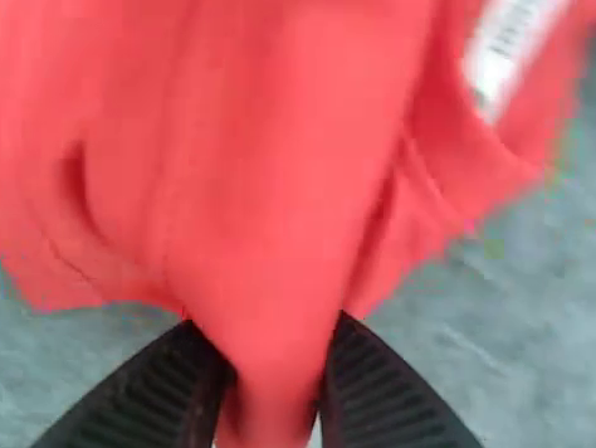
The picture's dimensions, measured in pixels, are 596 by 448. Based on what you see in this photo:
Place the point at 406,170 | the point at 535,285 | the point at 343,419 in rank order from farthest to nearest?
the point at 535,285, the point at 406,170, the point at 343,419

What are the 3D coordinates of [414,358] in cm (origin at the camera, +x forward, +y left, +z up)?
(15.3, -3.1, -3.6)

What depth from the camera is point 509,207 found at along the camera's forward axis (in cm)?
13.8

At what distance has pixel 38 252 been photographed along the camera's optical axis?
127 millimetres

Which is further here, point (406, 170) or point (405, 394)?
point (406, 170)

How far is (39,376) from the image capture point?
5.87 inches

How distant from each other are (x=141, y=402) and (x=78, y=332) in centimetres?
5.8

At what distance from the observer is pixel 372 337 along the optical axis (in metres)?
0.12

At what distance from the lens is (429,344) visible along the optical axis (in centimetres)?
15.1

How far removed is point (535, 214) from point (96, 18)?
0.11 meters

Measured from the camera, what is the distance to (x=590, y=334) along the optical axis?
152mm

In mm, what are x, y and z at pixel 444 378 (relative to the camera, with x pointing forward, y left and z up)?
(155, -40, -42)

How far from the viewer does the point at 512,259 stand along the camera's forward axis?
5.64 inches

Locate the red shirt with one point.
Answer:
[234, 144]

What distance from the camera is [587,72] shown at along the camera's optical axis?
0.416ft

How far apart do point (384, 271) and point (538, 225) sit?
0.04 m

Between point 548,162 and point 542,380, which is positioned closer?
point 548,162

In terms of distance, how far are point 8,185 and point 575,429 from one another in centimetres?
16.2
